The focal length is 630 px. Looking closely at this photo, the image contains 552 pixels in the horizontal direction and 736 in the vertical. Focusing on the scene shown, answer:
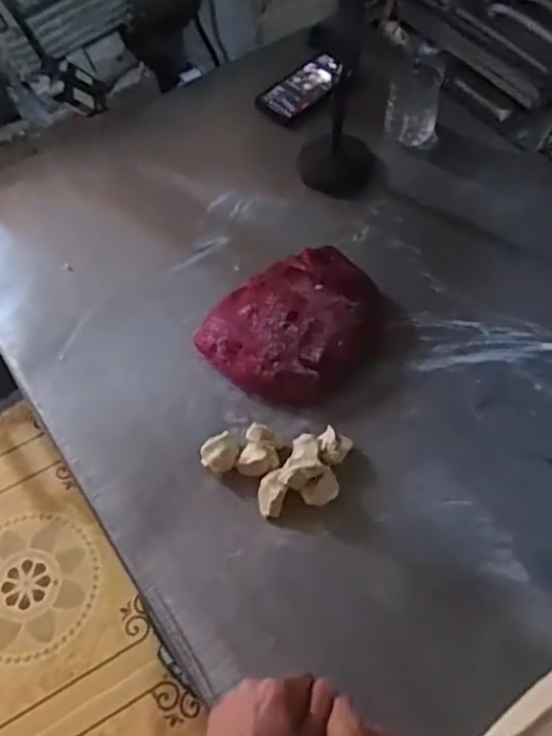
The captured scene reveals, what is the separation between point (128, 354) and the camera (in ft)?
2.63

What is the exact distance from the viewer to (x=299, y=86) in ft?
3.37

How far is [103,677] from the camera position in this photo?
4.424 ft

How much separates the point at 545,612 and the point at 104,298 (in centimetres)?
63.5

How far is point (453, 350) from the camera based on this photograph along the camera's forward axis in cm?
78.5

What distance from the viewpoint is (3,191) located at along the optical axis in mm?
984

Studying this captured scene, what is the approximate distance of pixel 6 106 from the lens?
3.801 ft

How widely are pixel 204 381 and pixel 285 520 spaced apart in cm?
19.9

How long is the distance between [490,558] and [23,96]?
104.8 cm

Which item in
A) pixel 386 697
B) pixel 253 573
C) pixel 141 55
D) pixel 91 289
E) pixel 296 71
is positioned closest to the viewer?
pixel 386 697

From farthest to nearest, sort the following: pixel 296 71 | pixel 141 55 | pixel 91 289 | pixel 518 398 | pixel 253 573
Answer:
pixel 141 55 > pixel 296 71 > pixel 91 289 > pixel 518 398 > pixel 253 573

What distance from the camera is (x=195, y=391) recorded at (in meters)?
0.77

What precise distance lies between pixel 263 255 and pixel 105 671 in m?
1.00

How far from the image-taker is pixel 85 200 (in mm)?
982

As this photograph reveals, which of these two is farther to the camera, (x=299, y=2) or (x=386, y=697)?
(x=299, y=2)

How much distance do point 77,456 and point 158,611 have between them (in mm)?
208

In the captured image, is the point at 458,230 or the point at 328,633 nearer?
the point at 328,633

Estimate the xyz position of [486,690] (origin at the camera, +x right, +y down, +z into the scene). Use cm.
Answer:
(19.8, 30.3, 59.4)

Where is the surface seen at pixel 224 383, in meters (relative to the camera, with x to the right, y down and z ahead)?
(-0.063, 0.019, 0.775)

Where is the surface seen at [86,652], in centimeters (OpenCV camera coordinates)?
(-41.4, 62.2, 137.6)

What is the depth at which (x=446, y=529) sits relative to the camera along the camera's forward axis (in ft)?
2.23

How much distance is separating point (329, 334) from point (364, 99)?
1.423 feet

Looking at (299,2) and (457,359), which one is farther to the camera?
(299,2)
